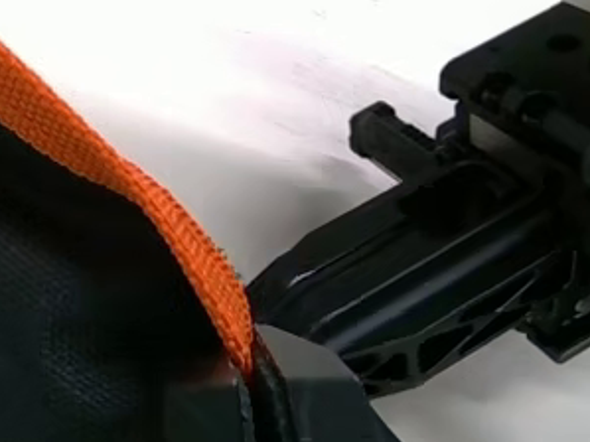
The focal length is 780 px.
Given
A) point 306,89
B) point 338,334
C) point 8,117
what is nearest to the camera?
point 8,117

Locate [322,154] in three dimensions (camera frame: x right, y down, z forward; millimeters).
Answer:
(7, -19, 228)

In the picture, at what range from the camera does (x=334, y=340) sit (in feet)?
0.441

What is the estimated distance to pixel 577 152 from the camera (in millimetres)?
138

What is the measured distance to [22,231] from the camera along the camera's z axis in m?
0.103

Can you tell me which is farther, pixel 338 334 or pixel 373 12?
pixel 373 12

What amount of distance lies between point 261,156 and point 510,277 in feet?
0.294

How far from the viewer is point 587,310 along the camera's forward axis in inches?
6.49

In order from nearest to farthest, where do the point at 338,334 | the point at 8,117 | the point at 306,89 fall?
the point at 8,117, the point at 338,334, the point at 306,89

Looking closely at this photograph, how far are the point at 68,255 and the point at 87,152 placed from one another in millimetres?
15

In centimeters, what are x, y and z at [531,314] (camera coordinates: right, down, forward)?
(4.5, 1.8, 15.9)

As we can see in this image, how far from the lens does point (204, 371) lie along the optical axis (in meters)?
0.078

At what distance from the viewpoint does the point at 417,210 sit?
6.15 inches

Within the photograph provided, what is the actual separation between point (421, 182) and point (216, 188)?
2.34 inches

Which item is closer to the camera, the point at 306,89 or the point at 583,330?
the point at 583,330

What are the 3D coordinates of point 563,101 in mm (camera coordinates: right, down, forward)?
(45, -20, 144)

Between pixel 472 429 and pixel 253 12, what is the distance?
0.164 metres

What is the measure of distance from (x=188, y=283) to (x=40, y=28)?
15.5 cm

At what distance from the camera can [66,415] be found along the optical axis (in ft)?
0.311

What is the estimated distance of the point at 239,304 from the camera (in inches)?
3.56

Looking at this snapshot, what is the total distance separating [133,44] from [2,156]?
0.454 ft

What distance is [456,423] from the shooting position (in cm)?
17.4
